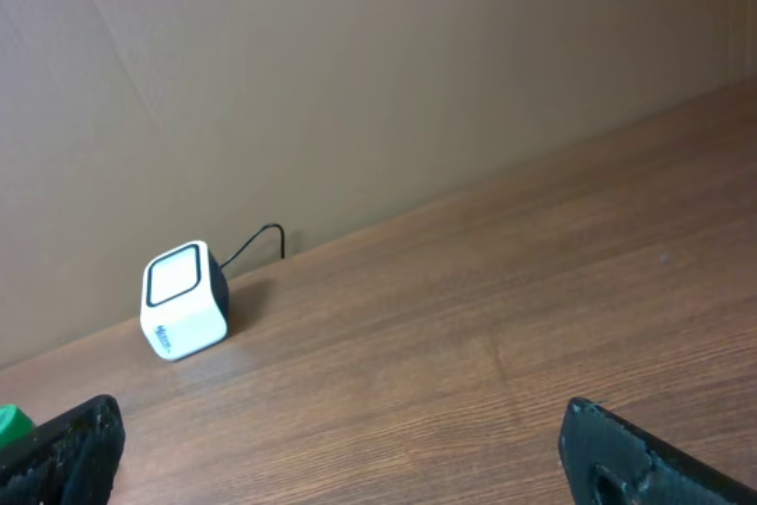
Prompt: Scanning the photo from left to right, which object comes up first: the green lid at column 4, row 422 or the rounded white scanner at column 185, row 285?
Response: The green lid.

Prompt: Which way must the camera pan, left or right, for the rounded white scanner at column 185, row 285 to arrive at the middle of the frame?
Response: Left.

